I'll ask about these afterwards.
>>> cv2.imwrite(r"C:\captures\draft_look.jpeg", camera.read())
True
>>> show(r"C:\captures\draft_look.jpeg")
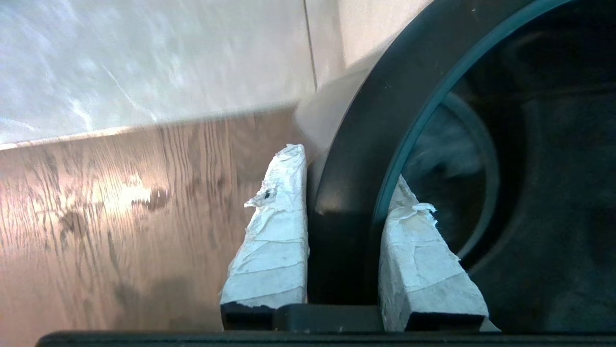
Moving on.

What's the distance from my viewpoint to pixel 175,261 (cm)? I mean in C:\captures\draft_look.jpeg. 61 cm.
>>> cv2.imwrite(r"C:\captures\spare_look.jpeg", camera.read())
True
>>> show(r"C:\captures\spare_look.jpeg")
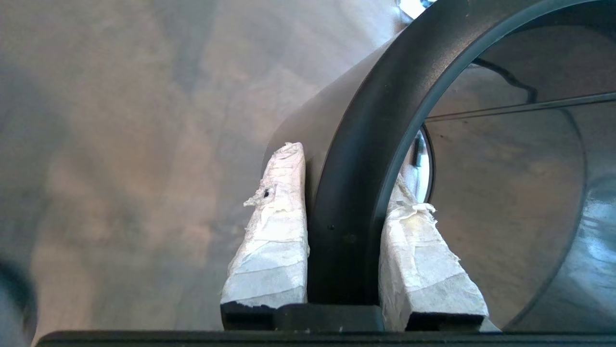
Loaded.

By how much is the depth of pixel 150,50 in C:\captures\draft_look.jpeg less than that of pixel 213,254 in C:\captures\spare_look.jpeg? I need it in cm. 10 cm.
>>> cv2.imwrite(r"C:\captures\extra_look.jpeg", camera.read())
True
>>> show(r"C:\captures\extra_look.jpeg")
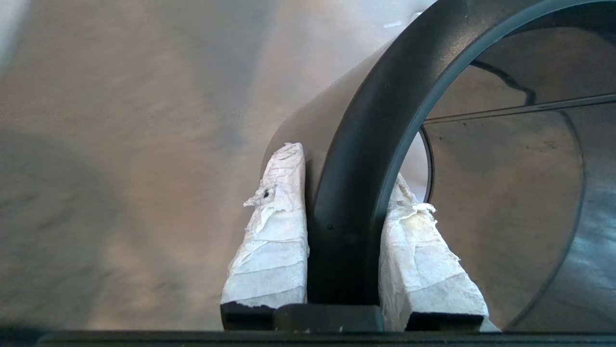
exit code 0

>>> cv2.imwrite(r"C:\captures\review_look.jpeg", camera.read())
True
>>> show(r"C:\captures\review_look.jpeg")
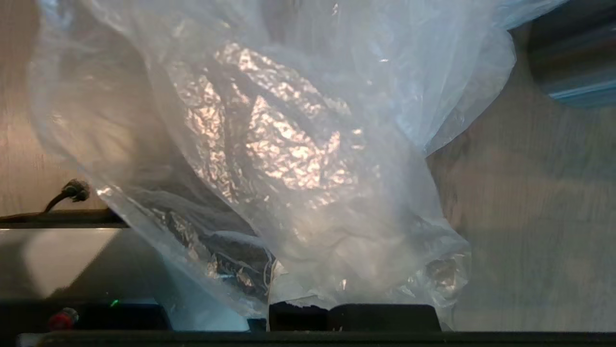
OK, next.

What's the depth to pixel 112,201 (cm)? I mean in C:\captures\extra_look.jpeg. 52 cm.
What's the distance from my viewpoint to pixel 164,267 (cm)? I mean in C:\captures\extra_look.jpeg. 56 cm.
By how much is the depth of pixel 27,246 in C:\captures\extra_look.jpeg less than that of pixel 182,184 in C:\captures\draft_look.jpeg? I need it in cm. 15 cm.
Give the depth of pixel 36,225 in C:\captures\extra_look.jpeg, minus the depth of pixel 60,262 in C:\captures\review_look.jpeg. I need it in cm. 6 cm.
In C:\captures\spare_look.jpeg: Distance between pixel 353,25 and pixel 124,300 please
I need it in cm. 93 cm.
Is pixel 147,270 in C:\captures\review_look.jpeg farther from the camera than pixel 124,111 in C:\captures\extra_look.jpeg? No.
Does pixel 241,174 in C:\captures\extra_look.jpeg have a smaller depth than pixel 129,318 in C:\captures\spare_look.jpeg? No.
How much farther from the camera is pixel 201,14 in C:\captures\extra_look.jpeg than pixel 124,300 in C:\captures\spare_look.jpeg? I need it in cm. 10 cm.
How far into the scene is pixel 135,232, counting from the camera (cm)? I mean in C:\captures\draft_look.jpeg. 60 cm.
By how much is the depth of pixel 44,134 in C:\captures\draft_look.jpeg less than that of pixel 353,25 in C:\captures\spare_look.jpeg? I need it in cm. 39 cm.
